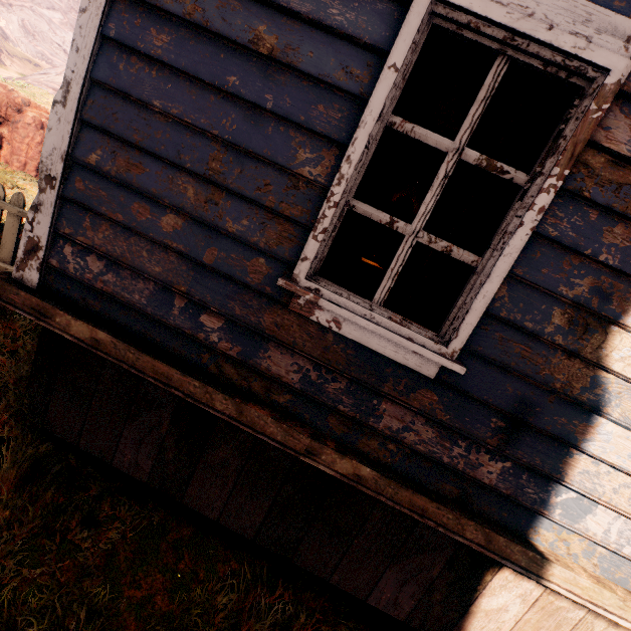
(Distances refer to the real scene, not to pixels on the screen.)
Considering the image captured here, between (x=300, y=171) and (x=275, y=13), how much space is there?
2.37 feet

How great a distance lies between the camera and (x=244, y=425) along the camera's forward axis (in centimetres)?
184

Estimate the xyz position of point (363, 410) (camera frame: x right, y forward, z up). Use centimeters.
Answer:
(27, 182, -54)

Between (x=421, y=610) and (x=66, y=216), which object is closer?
(x=66, y=216)

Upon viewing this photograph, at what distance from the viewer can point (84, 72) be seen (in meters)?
1.67

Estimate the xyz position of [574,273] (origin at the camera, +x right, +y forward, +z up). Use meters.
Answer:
(1.24, 1.53, 0.20)

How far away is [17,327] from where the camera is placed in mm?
3314

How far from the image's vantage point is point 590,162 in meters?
1.44

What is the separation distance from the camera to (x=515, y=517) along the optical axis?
1.81 m

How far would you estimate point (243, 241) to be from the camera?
1.73 m

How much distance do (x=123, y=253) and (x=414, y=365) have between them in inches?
68.8

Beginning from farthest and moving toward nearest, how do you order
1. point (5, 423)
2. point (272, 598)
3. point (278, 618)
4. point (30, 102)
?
point (30, 102), point (5, 423), point (272, 598), point (278, 618)

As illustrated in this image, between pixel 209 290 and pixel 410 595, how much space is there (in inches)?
92.9

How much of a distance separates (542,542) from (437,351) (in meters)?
1.27

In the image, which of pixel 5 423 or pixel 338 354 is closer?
pixel 338 354

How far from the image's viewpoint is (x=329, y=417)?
6.13 feet

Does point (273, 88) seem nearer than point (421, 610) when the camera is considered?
Yes

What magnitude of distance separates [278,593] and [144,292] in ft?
6.86

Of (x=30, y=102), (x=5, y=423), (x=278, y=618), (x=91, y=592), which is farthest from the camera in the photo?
(x=30, y=102)

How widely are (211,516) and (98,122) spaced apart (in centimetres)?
254

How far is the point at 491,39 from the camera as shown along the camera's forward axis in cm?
143

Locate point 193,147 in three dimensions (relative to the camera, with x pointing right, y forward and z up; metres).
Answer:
(-0.64, 1.69, 0.89)

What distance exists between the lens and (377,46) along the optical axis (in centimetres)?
147
